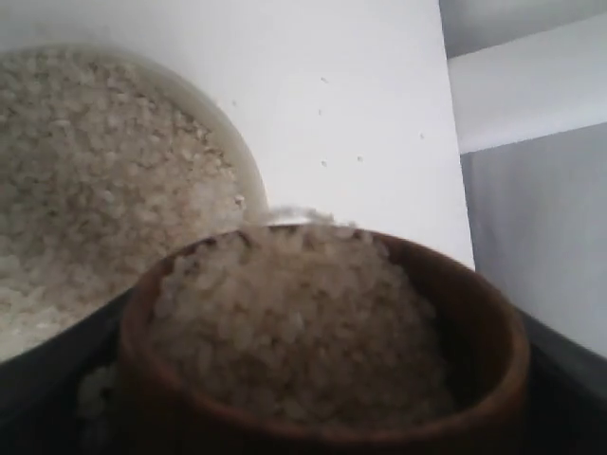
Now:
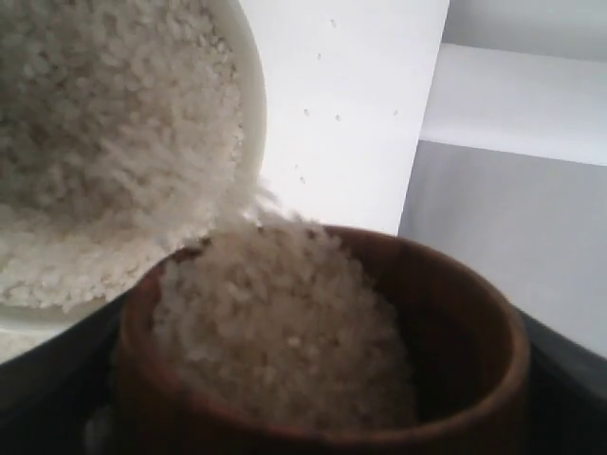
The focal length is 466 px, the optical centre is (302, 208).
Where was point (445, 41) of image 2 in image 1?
[450, 56]
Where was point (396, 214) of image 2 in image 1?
[464, 232]
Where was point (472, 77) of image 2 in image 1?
[488, 76]
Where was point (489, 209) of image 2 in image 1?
[565, 196]
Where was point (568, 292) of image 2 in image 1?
out of view
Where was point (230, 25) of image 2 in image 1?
[202, 110]
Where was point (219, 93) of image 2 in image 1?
[210, 168]
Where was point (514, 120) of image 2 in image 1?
[546, 100]
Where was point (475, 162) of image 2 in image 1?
[532, 155]
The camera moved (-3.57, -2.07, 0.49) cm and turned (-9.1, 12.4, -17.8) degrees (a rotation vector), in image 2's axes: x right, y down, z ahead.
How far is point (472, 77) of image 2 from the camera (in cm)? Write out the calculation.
Same point in image 1: (488, 76)
Lens distortion: small
Without the rotation = (488, 76) rotated by (9.1, -12.4, 17.8) degrees = (427, 53)
Disparity in x = 427 - 472 = -45 px
Pixels from centre = 427 - 302 = 125 px
Depth = (focal length * move right - pixels from centre * move ahead) / disparity = (466 * (-3.57) - 125 * 0.49) / (-45) = (-1663.62 - 61.25) / (-45) = -1724.87 / (-45) = 38.3 cm
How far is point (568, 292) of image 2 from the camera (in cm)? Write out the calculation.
Same point in image 1: out of view, so can't triangulate
Depth by eye ≈ 37.4 cm
